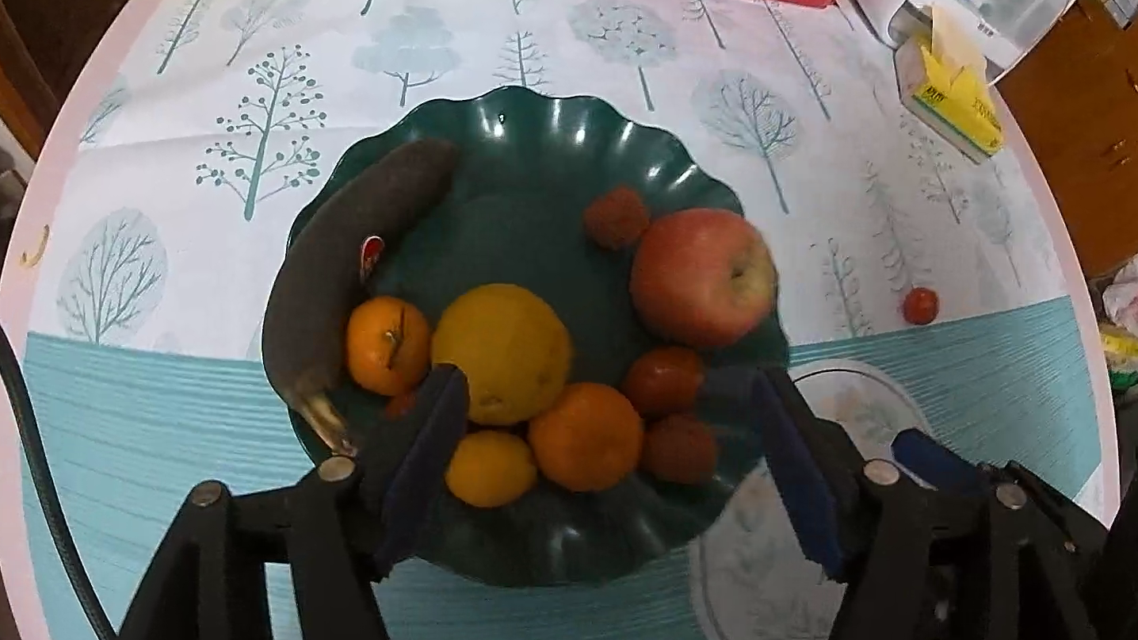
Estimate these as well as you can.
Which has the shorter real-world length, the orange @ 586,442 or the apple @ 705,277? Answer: The orange
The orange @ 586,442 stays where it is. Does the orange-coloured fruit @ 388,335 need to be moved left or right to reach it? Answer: Right
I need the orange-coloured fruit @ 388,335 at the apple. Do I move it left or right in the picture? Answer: Right
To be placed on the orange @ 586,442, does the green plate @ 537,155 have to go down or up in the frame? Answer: Down
